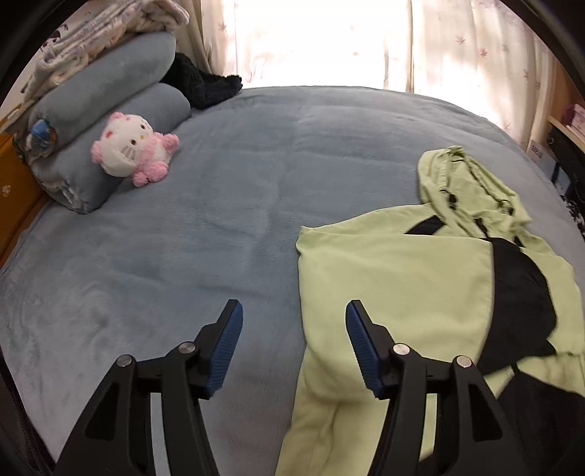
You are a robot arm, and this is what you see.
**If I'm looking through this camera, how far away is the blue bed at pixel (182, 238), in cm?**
31.6 cm from the camera.

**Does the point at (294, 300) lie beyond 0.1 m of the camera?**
Yes.

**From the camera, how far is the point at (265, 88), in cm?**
It's 81.7 cm away.

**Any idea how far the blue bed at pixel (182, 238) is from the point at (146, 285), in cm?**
It's about 9.2 cm.

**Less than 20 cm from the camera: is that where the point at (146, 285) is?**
No.

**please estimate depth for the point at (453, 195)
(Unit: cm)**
Roughly 28.8 cm from the viewpoint.

